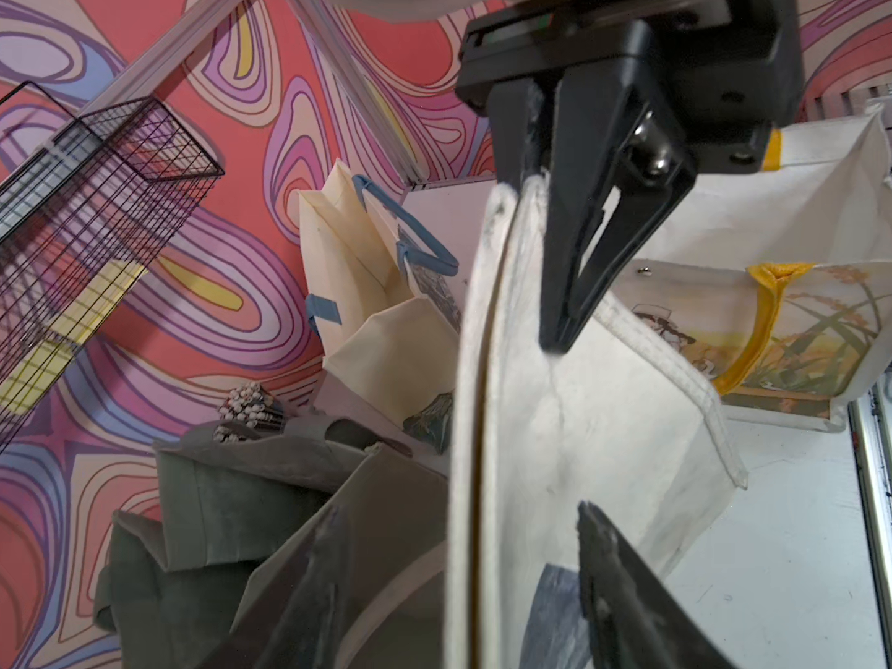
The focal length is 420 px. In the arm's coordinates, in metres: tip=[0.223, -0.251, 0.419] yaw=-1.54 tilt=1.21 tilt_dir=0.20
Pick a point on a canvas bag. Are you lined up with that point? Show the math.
Canvas bag: pixel (789, 276)
Spot straight below the gripper: (641, 633)
Error right in the picture ≈ 0.157 m
Error up in the picture ≈ 0.160 m
Picture right, in the arm's axes = (cos(yaw), sin(yaw)) = (cos(-1.54), sin(-1.54)) = (0.031, -1.000)
Picture up, in the arm's axes = (-sin(yaw), cos(yaw)) = (1.000, 0.031)
Move = error right × picture right + error up × picture up = 0.157 × (0.031, -1.000) + 0.160 × (1.000, 0.031) = (0.165, -0.152) m
New position = tip + move = (0.223, -0.251) + (0.165, -0.152) = (0.388, -0.403) m
Distance to move = √(0.165² + (-0.152)²) = 0.224 m
Lined up (within 0.02 m)? 0.224 ≥ 0.02, so no
